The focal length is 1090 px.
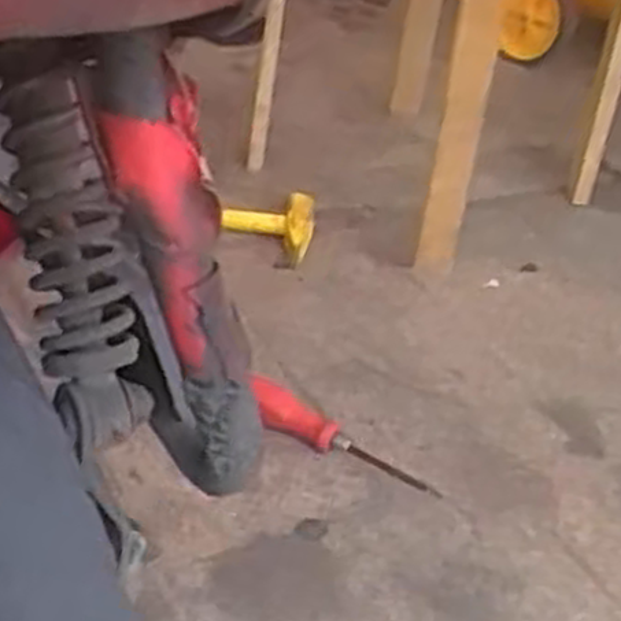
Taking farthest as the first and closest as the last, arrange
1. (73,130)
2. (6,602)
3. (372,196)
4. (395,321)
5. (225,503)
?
(372,196), (395,321), (225,503), (73,130), (6,602)

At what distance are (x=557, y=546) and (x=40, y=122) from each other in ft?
1.97

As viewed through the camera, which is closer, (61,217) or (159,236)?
(159,236)

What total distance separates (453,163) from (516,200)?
25.1cm

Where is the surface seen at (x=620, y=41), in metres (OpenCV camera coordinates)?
(0.355, -0.310, 1.296)

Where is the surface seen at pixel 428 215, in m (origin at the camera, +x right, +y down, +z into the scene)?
(0.126, -0.102, 1.195)

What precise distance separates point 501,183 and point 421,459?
60.3 centimetres

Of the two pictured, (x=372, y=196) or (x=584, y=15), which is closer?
(x=372, y=196)

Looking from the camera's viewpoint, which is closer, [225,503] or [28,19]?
[28,19]

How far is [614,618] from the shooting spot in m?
0.83

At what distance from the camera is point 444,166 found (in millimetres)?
1165

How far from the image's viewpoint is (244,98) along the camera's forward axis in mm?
1501

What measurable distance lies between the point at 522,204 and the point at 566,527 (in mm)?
575

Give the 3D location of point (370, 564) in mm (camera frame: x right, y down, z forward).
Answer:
(45, 192, 837)

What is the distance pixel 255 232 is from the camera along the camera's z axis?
1204mm

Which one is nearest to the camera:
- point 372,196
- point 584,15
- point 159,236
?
point 159,236

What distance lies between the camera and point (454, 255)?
1195 millimetres

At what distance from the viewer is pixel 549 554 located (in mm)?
873

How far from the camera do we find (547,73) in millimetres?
1731

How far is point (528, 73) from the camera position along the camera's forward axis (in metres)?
1.75

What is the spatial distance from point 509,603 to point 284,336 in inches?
14.12

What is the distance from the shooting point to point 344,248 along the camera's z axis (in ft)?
4.02

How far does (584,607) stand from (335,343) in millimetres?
360
